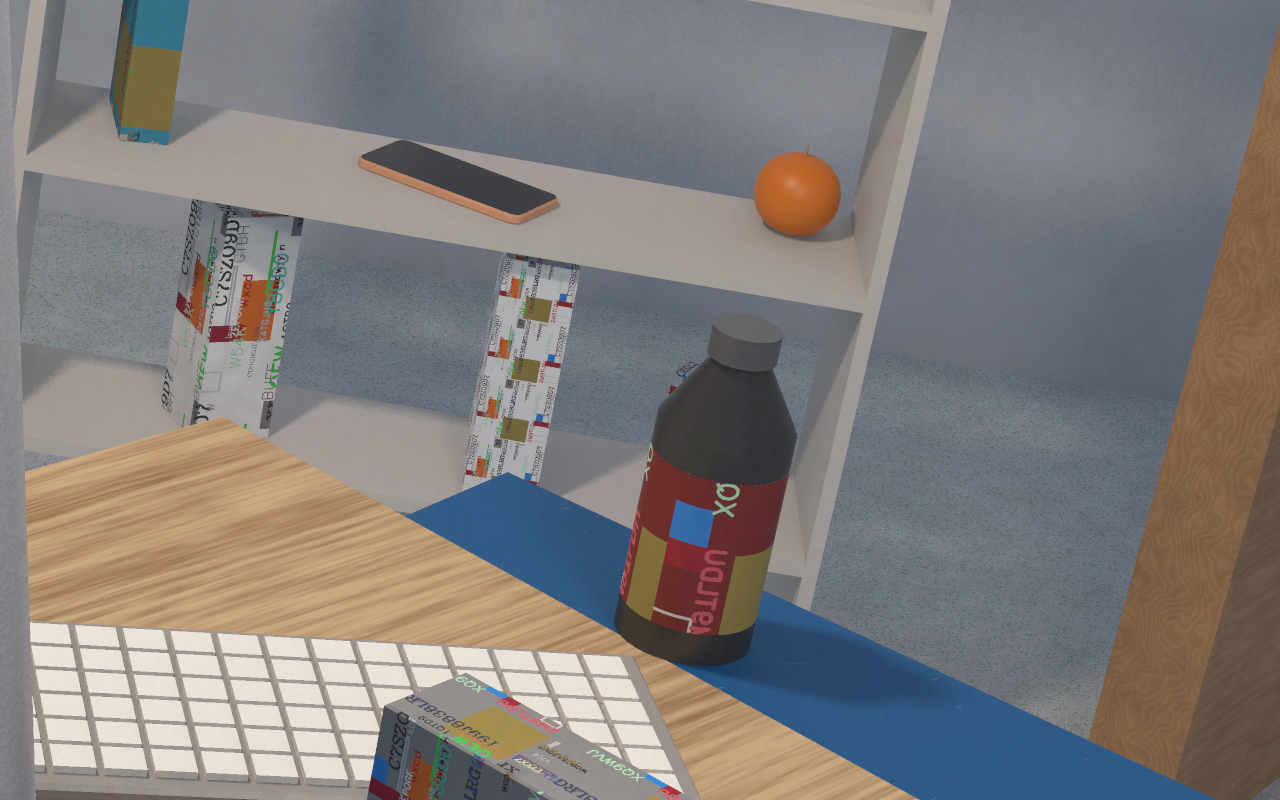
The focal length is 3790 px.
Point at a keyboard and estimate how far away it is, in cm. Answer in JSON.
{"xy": [289, 709], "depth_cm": 146.7}
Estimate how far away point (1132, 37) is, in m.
4.065
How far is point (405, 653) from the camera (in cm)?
152.9
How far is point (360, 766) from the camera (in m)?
1.436
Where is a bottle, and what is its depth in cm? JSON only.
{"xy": [710, 502], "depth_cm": 157.4}
